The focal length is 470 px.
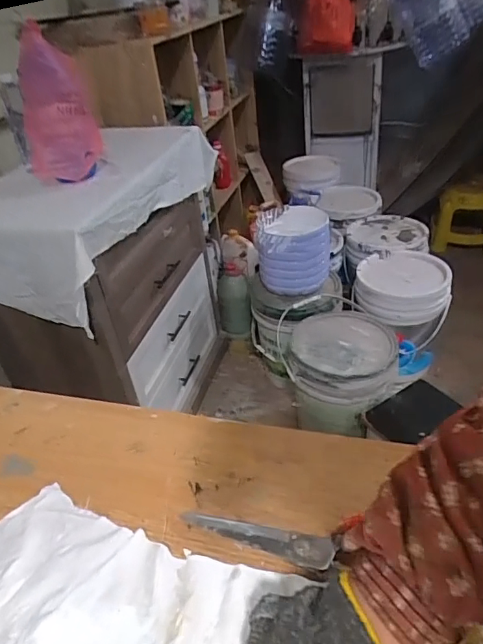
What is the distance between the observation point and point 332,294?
4.936 feet

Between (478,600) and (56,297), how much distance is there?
98.6 centimetres

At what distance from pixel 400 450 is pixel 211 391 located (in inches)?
50.93

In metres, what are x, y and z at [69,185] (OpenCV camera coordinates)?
(-0.407, -0.322, 1.117)

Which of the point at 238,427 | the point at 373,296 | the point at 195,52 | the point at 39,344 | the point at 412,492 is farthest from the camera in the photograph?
the point at 195,52

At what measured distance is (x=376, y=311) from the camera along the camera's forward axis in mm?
1533

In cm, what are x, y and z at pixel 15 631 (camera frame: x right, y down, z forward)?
(-17.4, 23.9, 36.5)

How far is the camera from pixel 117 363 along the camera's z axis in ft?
3.86

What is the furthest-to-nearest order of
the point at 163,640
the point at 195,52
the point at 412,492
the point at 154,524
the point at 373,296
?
the point at 195,52, the point at 373,296, the point at 154,524, the point at 163,640, the point at 412,492

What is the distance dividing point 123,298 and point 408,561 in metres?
1.01

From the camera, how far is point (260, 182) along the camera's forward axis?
108.37 inches

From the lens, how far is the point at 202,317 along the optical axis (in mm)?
1714

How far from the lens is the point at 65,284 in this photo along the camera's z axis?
1.02 meters

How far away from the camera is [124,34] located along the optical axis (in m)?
1.66

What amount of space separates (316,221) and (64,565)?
4.748ft

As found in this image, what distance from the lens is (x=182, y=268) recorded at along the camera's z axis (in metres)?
1.49

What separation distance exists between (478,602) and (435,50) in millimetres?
2320

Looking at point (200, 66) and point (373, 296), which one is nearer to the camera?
point (373, 296)

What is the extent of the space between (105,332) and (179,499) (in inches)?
28.74

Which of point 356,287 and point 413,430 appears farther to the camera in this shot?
point 356,287

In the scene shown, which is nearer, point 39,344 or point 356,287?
point 39,344

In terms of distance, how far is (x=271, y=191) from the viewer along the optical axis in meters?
2.79

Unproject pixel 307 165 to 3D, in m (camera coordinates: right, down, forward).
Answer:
(0.342, -0.810, 2.456)
